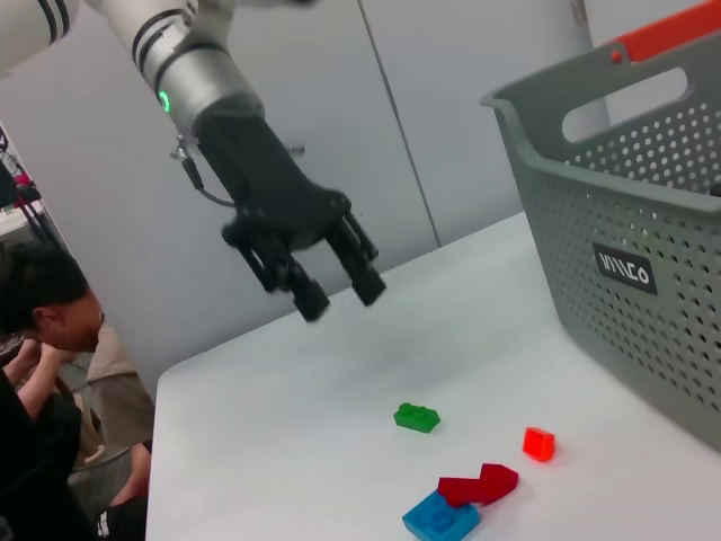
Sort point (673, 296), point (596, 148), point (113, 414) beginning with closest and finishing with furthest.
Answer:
point (673, 296), point (596, 148), point (113, 414)

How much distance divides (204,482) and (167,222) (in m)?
0.334

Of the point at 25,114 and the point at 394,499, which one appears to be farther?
the point at 25,114

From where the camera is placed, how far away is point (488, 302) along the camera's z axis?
2.131 ft

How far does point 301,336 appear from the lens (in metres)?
0.734

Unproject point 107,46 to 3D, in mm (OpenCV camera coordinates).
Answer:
(-266, -231, 705)

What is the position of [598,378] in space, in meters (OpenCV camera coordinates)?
(0.163, 0.075, 0.485)

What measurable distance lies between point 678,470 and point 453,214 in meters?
0.517

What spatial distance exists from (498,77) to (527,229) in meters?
0.192

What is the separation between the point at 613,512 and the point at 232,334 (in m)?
0.539

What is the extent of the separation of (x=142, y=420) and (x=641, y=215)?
3.483ft

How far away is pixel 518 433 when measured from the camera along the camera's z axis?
1.507 ft

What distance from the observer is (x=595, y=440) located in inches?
16.86

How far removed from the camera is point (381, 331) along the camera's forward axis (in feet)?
2.206

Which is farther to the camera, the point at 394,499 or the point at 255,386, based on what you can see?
the point at 255,386

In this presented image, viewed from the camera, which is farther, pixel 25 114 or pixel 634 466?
pixel 25 114

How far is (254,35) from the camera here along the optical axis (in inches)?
29.17

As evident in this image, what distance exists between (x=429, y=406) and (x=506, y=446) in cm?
8.6

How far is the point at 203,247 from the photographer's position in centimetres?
78.7

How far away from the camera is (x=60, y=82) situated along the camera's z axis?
2.307ft

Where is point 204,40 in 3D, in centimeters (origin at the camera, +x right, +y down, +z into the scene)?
(-11.6, -16.5, 49.0)

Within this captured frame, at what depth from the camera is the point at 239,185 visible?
18.03 inches

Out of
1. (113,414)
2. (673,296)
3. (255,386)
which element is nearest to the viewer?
(673,296)
